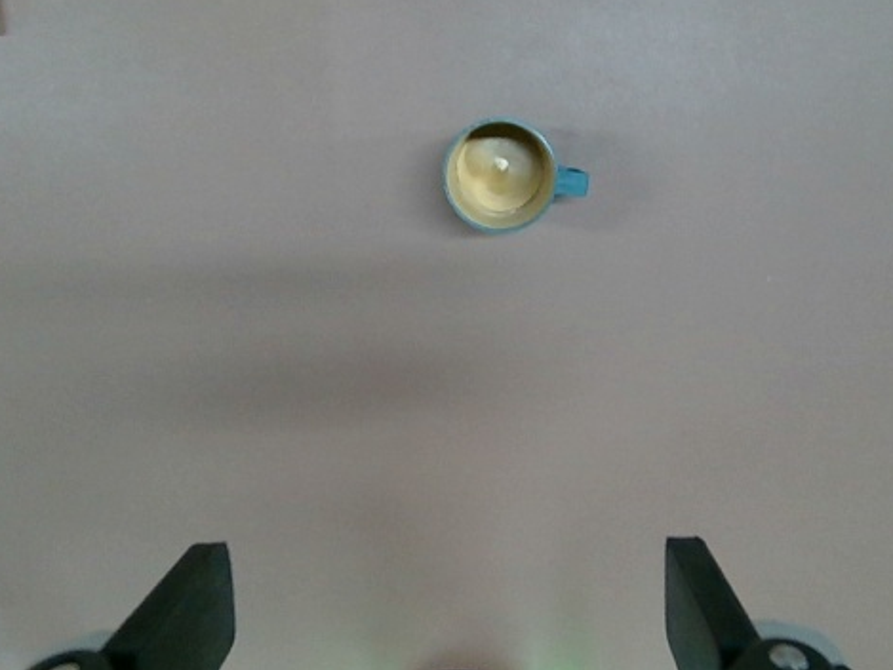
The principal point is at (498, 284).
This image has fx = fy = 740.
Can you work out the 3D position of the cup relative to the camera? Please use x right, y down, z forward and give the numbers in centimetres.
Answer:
(0.5, -9.0, 62.3)
